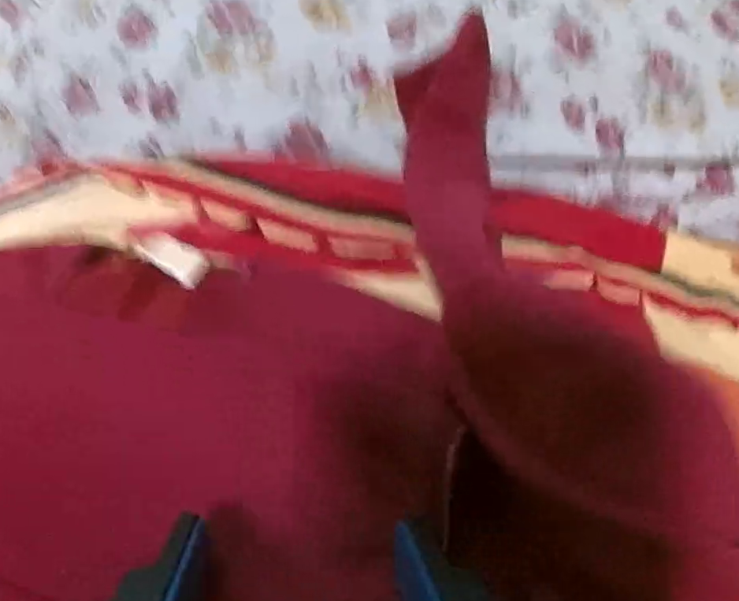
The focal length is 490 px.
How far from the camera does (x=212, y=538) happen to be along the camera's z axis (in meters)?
0.115

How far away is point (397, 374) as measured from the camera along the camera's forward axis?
0.162m

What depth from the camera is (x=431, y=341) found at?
7.02 inches

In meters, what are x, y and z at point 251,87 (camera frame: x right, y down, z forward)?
(-0.062, -0.127, 0.257)

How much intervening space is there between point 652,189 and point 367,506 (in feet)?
0.825

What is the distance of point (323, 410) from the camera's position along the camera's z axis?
14.9 centimetres

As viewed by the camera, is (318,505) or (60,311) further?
(60,311)

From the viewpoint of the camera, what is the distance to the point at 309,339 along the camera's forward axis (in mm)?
180

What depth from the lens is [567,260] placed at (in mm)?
243

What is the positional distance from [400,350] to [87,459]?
0.115m

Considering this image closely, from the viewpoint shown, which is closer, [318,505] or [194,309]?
[318,505]

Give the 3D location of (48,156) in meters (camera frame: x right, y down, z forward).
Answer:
(-0.215, -0.114, 0.275)

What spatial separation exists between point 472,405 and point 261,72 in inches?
8.60

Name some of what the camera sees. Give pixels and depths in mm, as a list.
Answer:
- white label [177, 259]: 219 mm

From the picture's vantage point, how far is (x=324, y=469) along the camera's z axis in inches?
5.23

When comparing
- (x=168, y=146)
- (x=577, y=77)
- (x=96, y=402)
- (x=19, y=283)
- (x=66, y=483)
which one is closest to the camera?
(x=66, y=483)

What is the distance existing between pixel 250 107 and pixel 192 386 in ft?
0.584

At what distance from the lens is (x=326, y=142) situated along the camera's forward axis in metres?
0.263
